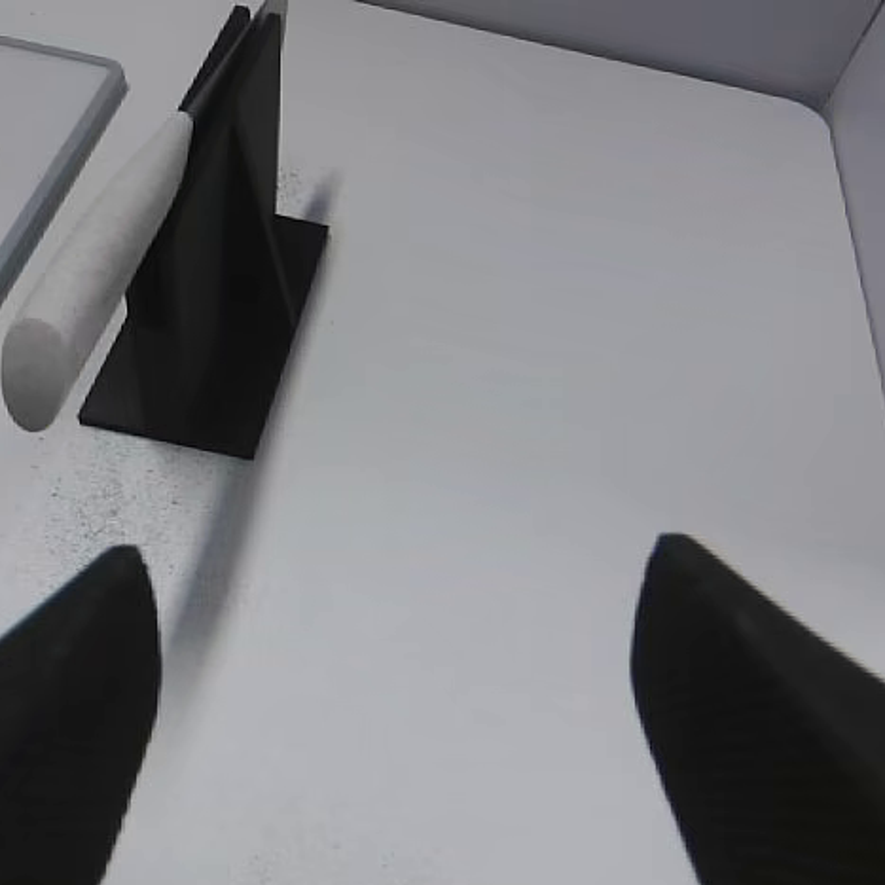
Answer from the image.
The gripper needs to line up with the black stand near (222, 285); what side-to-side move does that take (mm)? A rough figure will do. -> 74 mm to the left
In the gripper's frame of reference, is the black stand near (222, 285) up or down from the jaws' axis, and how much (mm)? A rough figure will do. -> 42 mm down
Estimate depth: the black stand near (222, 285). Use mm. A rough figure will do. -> Approximately 407 mm
